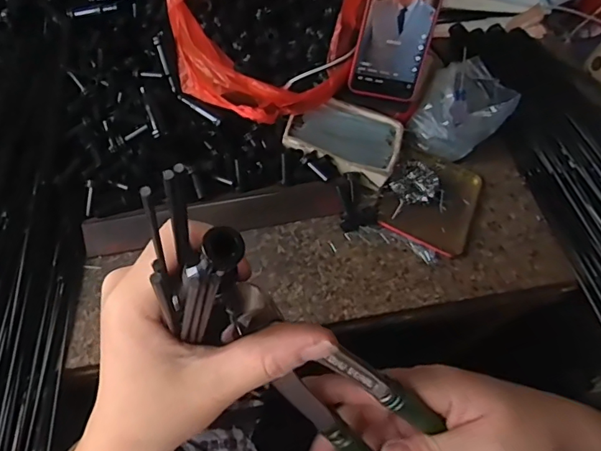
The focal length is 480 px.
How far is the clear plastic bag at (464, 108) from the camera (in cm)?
58.8
